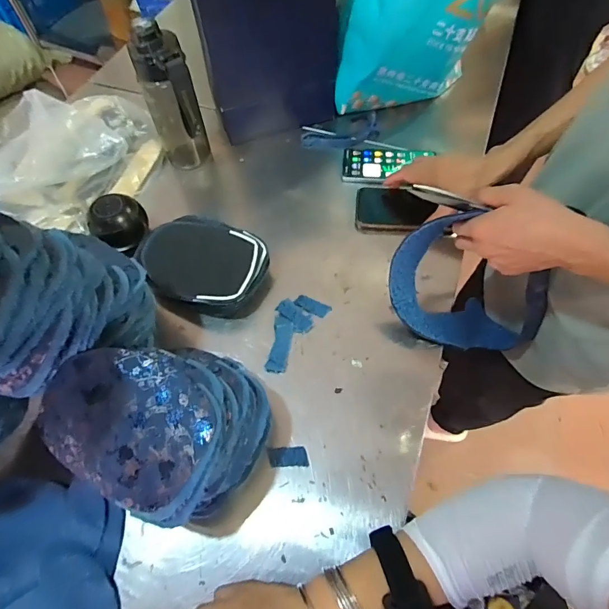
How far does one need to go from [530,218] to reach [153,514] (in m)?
0.43

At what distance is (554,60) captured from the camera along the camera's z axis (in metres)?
1.19

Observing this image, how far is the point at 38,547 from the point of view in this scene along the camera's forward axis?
40.1cm

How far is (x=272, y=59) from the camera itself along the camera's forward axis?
1.994 ft

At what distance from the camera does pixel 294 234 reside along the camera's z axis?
620mm

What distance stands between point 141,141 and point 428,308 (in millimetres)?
558

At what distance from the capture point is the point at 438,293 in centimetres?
64.1

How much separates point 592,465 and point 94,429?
4.877ft

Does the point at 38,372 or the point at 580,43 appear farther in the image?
the point at 580,43

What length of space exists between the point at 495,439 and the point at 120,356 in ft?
4.17

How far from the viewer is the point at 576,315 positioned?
17.37 inches

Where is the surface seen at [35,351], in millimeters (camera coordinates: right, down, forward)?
(-234, 41, 346)

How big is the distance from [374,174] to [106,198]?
0.41 metres

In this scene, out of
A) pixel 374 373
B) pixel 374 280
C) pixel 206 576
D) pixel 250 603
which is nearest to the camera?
pixel 250 603

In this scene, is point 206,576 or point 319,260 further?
point 319,260

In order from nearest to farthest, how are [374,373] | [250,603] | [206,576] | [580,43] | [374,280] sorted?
[250,603] < [206,576] < [374,373] < [374,280] < [580,43]

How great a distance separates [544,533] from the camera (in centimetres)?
29.8

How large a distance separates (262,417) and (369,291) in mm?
232

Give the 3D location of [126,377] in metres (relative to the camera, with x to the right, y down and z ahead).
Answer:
(-0.168, 0.069, 0.374)

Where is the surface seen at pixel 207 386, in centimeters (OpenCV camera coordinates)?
(-9.1, 7.8, 37.5)

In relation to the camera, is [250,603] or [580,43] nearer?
[250,603]

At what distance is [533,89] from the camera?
1.26 meters

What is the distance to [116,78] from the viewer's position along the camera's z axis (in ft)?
2.90
